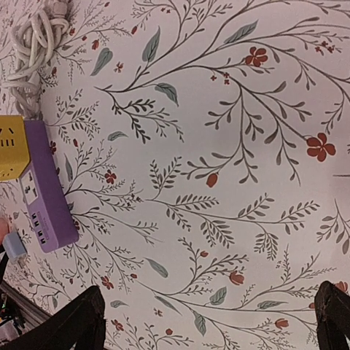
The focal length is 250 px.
range to the strip near (41, 189) from gripper tips = 230 mm
